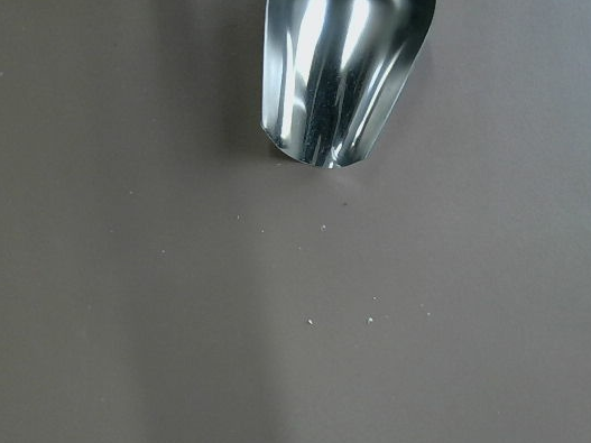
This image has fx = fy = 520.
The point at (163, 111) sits 13.4 in from the camera.
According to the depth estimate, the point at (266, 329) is 13.4 in from the camera.
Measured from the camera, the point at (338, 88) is 12.3 in away.
